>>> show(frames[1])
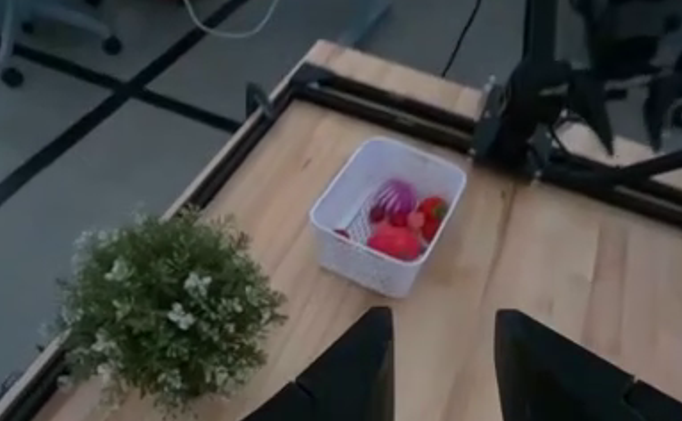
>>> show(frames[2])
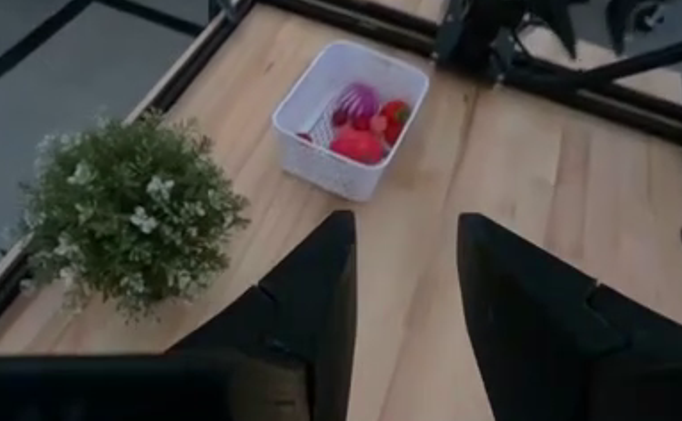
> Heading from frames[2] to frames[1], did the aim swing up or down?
Up
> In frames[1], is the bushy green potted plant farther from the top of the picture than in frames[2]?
Yes
